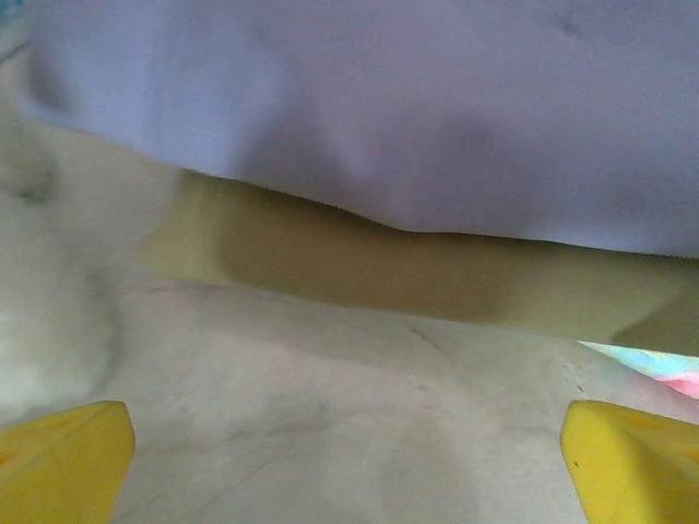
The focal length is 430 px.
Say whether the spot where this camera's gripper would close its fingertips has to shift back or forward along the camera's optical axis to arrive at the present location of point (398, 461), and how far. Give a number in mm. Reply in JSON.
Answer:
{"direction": "forward", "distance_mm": 38}

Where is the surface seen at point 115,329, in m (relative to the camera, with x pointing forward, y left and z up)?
(0.132, 0.071, -0.020)

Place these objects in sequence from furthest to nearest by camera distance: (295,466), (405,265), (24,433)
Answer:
(295,466) > (405,265) > (24,433)

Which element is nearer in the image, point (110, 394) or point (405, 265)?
point (405, 265)

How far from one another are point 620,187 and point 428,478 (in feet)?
0.317

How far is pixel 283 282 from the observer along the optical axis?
10.5cm

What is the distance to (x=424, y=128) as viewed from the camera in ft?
0.282

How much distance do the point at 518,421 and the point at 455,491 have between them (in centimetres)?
3.1

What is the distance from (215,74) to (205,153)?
0.049ft

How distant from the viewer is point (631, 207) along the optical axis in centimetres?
9.1

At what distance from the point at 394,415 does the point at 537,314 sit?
5.7 centimetres

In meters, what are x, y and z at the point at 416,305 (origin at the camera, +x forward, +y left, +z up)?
(0.105, -0.018, -0.010)

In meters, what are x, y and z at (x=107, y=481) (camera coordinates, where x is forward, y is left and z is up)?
(0.085, 0.047, -0.044)

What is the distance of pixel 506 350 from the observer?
0.484 ft

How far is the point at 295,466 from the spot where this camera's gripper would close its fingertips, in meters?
0.044

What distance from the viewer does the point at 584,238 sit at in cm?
9.6

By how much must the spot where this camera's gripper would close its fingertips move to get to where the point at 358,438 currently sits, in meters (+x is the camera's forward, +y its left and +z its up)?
(0.039, -0.004, -0.019)

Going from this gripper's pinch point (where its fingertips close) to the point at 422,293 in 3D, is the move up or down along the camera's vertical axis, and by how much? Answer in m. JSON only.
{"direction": "up", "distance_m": 0.028}

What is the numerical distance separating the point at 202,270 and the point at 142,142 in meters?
0.034

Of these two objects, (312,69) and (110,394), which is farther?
(110,394)

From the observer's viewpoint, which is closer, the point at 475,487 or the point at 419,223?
the point at 419,223

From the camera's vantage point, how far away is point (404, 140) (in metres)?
0.086

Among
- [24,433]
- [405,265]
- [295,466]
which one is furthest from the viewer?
[295,466]

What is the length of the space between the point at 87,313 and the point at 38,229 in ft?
0.081

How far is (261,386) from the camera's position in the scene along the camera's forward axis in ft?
0.436

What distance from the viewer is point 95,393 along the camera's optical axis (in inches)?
4.96

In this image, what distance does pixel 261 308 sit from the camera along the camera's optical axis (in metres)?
0.142
